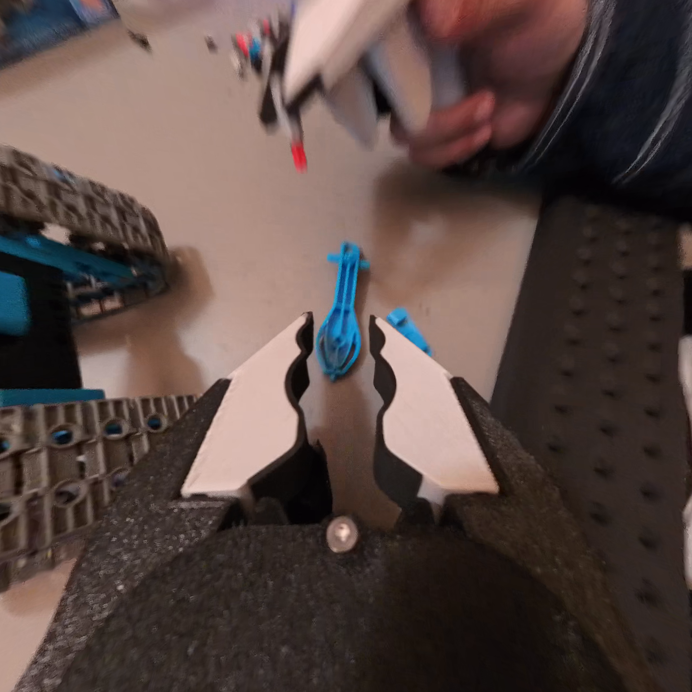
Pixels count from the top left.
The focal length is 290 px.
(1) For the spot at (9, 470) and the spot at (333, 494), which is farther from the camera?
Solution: The spot at (333, 494) is farther.
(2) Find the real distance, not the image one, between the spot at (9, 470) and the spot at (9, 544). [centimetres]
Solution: Estimated: 1.7 centimetres.
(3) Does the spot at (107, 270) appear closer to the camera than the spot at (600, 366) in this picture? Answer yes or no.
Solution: yes
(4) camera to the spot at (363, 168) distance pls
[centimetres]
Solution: Estimated at 23.6 centimetres.
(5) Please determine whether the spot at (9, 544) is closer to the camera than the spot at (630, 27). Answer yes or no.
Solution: yes
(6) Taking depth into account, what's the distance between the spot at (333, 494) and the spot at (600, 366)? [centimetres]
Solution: Just about 16.4 centimetres.
